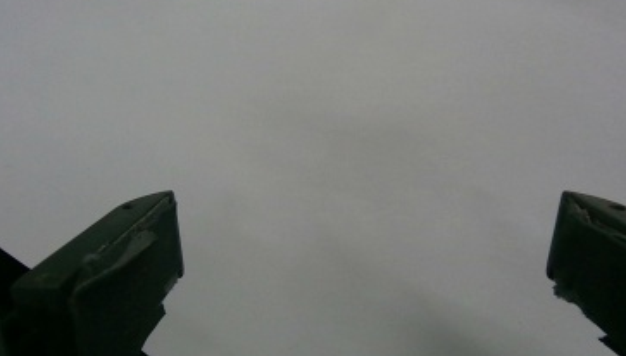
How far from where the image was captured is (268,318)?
13.8 centimetres

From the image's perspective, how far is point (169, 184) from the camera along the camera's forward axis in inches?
6.83

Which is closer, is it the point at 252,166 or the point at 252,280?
the point at 252,280

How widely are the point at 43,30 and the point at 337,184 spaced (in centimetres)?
22.4

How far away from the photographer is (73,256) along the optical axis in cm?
6.3

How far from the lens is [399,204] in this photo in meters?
0.16

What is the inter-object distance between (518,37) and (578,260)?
169mm

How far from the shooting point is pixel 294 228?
0.16 metres

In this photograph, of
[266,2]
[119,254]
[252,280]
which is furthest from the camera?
[266,2]

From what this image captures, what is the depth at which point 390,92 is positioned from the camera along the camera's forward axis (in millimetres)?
190

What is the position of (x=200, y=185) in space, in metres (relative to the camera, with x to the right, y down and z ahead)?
(-0.050, 0.004, 0.172)

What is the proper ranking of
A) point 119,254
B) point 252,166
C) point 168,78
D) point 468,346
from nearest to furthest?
1. point 119,254
2. point 468,346
3. point 252,166
4. point 168,78

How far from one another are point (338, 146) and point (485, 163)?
0.07m

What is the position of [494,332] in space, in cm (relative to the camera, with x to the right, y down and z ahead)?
(6.3, 5.4, 12.7)

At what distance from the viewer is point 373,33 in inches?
8.50

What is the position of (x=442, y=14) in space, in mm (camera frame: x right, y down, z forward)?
(77, -97, 219)

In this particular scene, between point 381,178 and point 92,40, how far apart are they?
0.20 meters

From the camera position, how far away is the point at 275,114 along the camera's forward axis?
0.624ft

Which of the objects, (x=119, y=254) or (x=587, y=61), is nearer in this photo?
(x=119, y=254)

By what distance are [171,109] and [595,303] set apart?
192 millimetres

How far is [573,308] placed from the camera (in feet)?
0.42
